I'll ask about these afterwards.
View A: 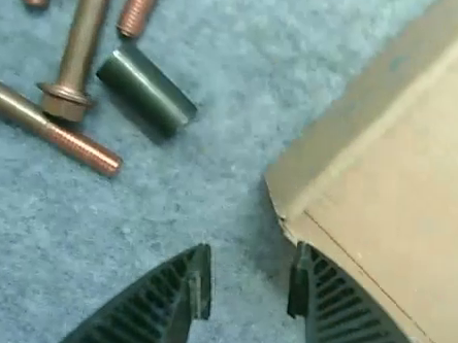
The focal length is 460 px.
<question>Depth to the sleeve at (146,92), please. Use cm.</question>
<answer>16.4 cm</answer>
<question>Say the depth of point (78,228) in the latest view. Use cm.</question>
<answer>19.0 cm</answer>
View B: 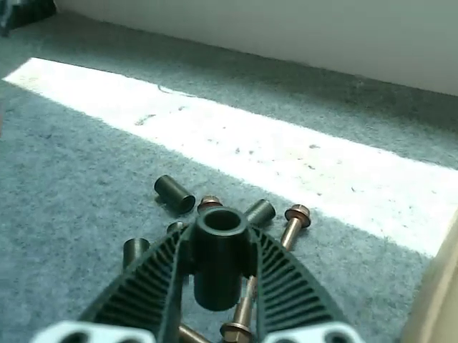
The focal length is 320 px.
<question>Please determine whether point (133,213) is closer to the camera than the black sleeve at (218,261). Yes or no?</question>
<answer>no</answer>
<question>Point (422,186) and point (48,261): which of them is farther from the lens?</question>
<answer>point (422,186)</answer>
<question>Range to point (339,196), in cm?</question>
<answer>27.2 cm</answer>
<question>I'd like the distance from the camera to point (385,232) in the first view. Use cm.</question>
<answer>19.5 cm</answer>
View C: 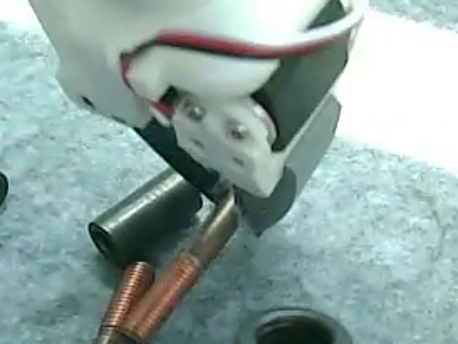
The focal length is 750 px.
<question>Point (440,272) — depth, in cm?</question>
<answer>24.3 cm</answer>
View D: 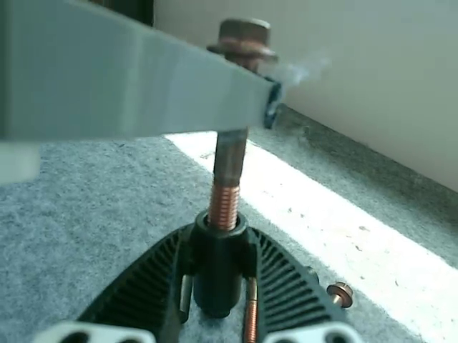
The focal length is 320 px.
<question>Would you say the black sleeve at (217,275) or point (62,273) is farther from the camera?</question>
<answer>point (62,273)</answer>
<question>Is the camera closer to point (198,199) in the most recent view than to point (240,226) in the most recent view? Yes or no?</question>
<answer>no</answer>
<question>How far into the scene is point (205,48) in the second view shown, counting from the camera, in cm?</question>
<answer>50.7 cm</answer>
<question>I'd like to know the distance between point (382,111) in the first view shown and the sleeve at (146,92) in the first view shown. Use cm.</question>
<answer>8.0 cm</answer>
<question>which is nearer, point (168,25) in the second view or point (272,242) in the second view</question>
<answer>point (272,242) in the second view</answer>
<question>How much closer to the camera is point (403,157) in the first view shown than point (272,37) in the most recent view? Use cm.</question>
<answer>33.7 cm</answer>
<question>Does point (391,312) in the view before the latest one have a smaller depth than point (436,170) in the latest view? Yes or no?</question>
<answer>yes</answer>
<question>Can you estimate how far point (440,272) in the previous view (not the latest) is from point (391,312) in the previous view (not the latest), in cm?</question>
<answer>2.4 cm</answer>
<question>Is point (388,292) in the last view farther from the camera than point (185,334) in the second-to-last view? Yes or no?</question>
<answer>yes</answer>
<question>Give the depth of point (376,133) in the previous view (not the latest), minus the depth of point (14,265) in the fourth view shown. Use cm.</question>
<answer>6.0 cm</answer>
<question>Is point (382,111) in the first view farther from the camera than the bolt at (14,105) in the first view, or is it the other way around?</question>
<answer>the bolt at (14,105) in the first view</answer>
